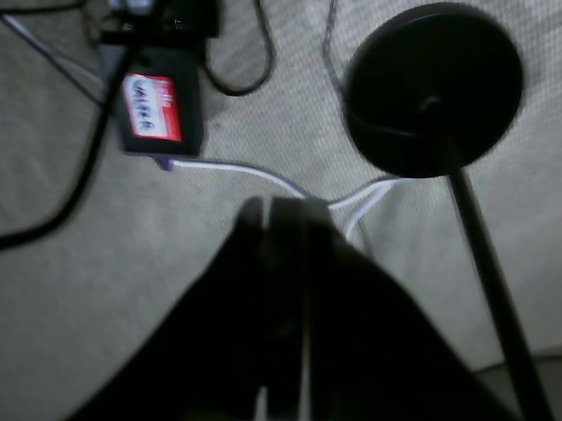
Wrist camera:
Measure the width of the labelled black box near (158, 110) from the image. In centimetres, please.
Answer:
About 9.7 centimetres.
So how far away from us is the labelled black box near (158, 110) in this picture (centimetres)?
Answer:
About 56.6 centimetres.
